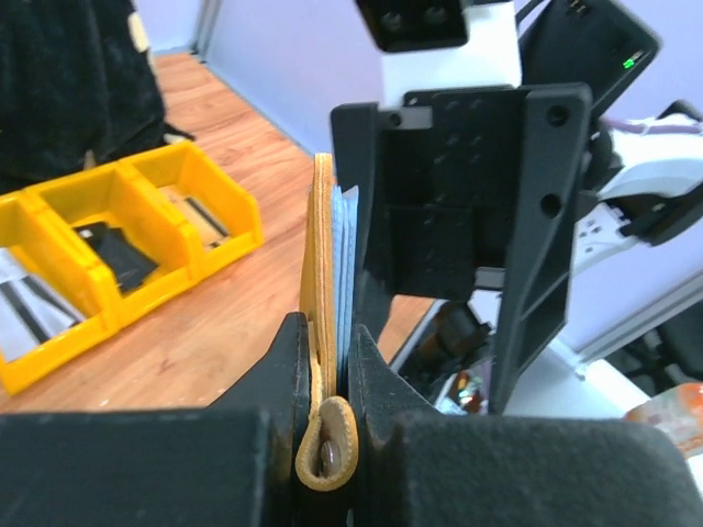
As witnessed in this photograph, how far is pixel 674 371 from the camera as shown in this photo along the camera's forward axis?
225.2 centimetres

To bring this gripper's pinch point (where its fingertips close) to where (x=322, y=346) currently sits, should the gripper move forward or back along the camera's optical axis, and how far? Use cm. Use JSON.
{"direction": "back", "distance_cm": 3.7}

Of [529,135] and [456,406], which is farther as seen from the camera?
[456,406]

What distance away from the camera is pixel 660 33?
0.66 metres

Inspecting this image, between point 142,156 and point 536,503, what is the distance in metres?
0.67

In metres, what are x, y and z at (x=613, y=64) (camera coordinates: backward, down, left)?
(-0.230, -0.095, -0.125)

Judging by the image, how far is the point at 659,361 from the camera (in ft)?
7.50

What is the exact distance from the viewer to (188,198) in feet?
2.29

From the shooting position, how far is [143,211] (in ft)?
1.91

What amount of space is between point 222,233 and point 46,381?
0.30 metres

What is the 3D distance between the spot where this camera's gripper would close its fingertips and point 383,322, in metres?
0.08

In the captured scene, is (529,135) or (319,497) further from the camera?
(529,135)

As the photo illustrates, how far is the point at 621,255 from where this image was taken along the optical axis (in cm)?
80.5

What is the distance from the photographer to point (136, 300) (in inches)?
20.46

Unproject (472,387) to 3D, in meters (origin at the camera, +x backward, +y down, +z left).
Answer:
(-0.746, 0.193, -0.189)

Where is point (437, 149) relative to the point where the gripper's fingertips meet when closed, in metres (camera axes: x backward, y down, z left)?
(-0.058, -0.069, -0.043)

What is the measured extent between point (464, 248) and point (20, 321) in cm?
47.0

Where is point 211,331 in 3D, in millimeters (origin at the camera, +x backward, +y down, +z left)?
(-587, 85, 176)

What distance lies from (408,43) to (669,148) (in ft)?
1.03

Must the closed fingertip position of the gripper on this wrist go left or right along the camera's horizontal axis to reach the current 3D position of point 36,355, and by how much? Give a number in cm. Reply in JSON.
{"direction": "left", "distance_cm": 29.1}

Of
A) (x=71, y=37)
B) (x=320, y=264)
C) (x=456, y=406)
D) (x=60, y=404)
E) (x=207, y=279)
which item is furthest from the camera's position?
(x=456, y=406)

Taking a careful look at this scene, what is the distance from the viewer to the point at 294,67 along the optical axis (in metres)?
0.95

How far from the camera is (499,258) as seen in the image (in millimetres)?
226

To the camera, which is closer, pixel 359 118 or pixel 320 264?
pixel 320 264

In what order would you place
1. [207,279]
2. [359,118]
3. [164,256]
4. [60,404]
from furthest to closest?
[207,279], [164,256], [60,404], [359,118]

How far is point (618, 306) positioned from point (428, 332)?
1.187ft

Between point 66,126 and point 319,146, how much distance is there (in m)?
0.56
